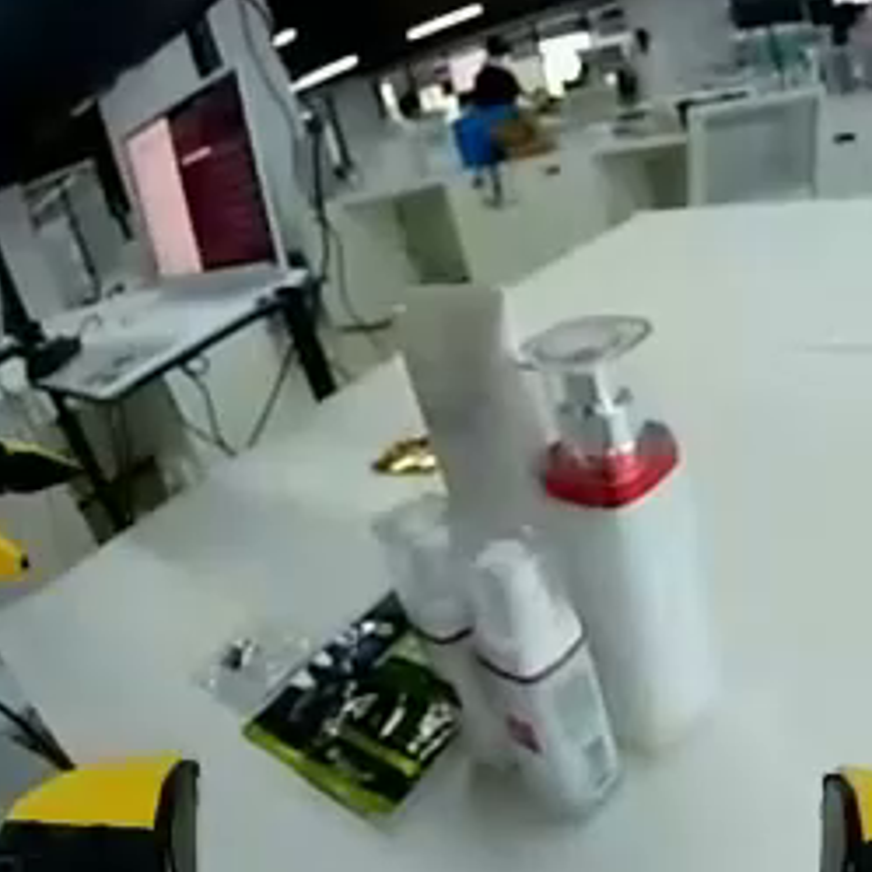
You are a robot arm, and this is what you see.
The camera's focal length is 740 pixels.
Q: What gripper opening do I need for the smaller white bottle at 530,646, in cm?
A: 3.4 cm
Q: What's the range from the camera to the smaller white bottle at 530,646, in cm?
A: 21.6 cm
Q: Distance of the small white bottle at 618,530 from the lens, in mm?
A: 224 mm
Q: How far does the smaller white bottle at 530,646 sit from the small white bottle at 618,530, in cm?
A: 4.5 cm
